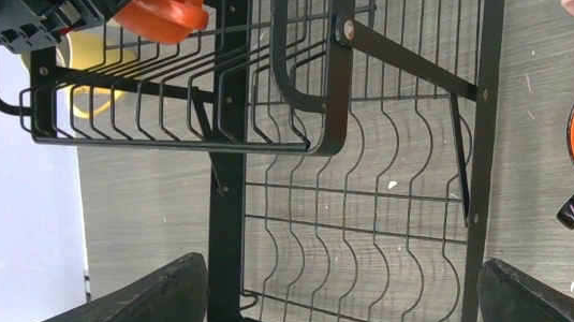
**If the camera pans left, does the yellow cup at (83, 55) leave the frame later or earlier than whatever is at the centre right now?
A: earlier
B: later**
B

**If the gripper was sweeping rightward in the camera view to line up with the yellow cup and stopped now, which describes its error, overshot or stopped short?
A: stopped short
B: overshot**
B

